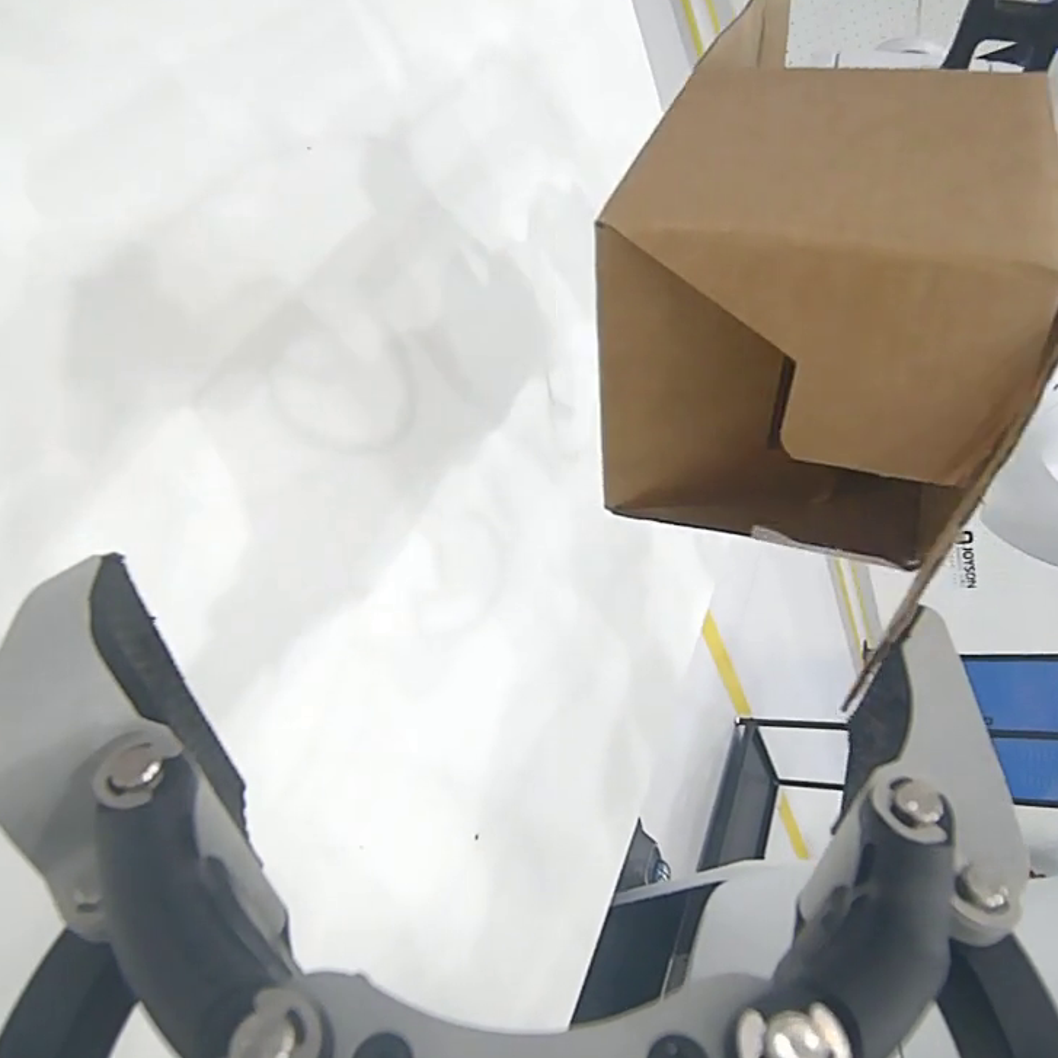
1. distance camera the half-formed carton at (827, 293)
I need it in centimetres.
11.7 cm
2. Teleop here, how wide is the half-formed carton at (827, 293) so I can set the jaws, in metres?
0.082 m
